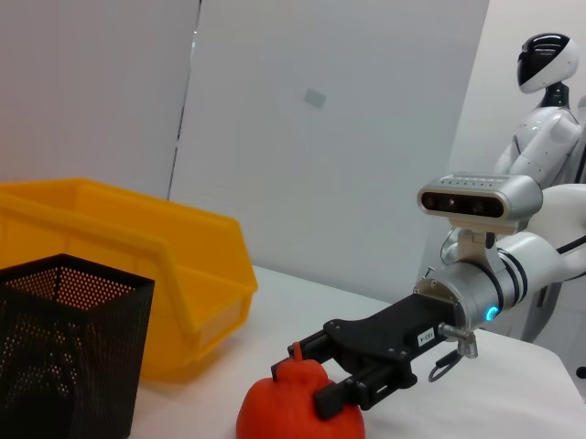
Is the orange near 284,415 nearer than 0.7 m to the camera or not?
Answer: yes
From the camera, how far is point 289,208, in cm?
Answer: 82.8 cm
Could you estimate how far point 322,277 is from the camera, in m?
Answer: 0.831 m
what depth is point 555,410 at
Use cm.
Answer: 55.7 cm
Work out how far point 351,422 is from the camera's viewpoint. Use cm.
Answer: 36.2 cm
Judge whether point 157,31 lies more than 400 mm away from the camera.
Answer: yes
